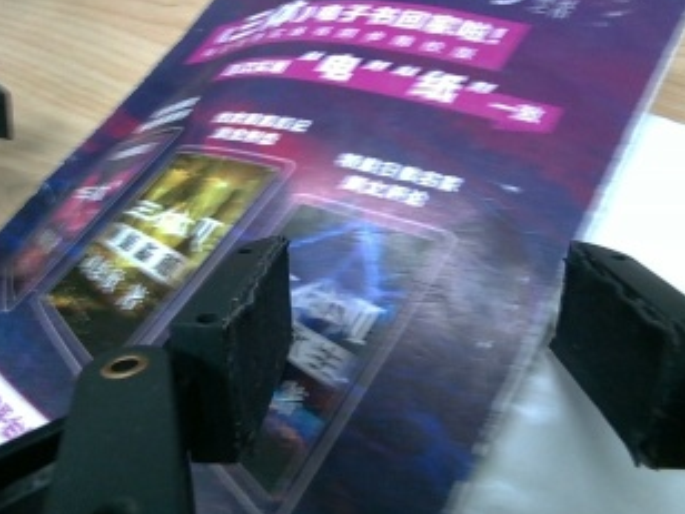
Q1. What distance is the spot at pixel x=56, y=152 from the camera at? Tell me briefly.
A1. Looks like 22.7 centimetres.

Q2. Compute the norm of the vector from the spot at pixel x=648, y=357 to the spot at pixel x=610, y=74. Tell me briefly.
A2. Roughly 9.6 centimetres.

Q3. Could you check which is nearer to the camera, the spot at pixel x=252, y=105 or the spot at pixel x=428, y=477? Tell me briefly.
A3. Pretty sure it's the spot at pixel x=428, y=477.

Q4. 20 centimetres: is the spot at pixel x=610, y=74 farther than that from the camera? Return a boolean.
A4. False

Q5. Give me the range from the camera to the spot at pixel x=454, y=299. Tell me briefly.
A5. The spot at pixel x=454, y=299 sits about 10.4 centimetres away.

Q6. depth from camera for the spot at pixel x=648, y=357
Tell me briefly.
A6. It's 6.7 centimetres away.

